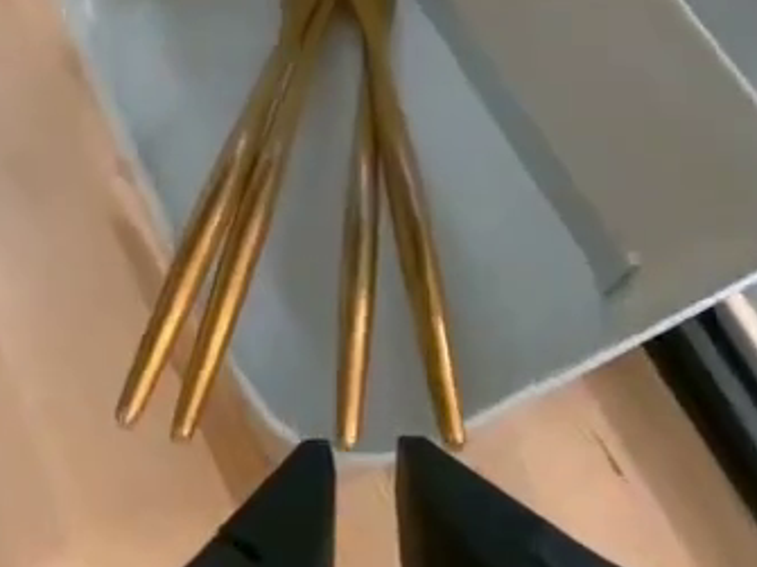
Compute the left/right, up/down and forward/back components of the move to the tan utensil at column 310, row 1, in the hand frame. [millimeters] Roughly is fine. Left: 6 mm / up: 79 mm / forward: 184 mm.
